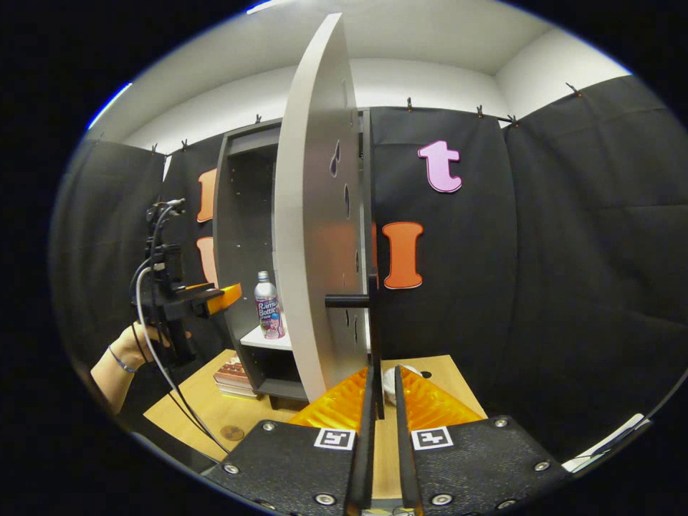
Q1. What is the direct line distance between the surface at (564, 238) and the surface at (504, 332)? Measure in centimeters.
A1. Somewhere around 58.6 centimeters.

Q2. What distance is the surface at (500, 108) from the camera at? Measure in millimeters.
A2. It's about 836 millimeters away.

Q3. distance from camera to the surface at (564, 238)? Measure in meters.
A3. The depth is 0.547 meters.

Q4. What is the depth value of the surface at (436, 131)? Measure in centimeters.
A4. It's about 86.4 centimeters away.

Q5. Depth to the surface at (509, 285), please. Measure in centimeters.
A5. About 83.2 centimeters.

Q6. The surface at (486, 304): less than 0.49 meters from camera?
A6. no

